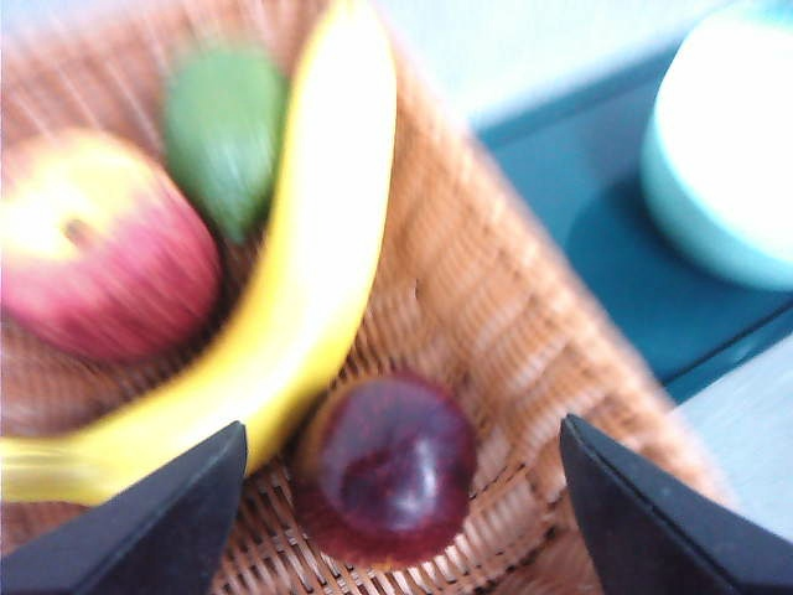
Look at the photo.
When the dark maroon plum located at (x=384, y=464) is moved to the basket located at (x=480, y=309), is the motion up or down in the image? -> up
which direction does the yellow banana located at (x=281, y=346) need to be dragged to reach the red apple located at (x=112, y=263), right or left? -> left
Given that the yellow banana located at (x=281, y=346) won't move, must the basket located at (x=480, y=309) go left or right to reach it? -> left
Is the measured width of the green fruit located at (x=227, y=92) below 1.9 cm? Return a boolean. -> false
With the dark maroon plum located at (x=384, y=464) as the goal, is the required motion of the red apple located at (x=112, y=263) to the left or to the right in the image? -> right
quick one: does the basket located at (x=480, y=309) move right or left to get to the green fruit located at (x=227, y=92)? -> left
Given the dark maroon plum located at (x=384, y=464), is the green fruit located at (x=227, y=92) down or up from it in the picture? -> up
